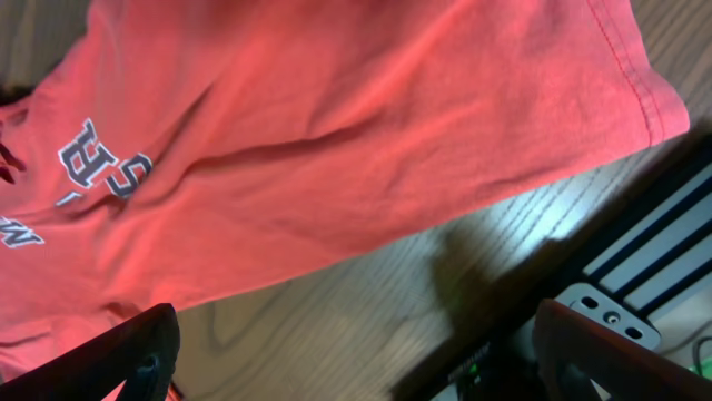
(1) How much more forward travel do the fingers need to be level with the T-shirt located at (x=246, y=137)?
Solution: 17 centimetres
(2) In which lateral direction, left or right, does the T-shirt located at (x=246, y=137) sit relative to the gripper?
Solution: left
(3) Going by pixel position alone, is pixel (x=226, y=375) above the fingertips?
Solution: no
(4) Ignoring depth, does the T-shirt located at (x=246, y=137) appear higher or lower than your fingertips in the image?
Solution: higher
